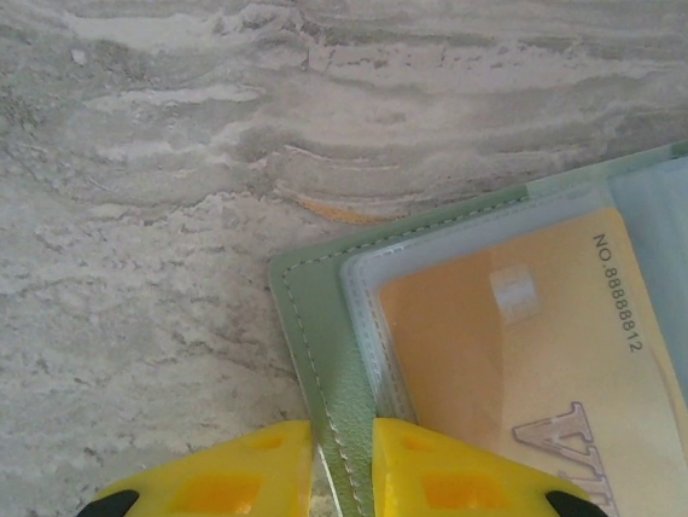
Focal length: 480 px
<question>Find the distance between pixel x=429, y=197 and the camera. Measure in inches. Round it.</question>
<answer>4 in</answer>
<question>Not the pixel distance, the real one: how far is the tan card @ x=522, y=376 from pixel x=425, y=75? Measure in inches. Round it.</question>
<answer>3 in</answer>
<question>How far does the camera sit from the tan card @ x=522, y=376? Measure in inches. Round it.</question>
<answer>4 in</answer>
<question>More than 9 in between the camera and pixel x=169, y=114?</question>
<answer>no</answer>
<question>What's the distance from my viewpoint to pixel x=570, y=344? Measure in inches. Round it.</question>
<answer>4 in</answer>
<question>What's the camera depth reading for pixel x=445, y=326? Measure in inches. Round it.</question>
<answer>4 in</answer>
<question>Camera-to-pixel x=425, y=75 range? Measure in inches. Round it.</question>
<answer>4 in</answer>
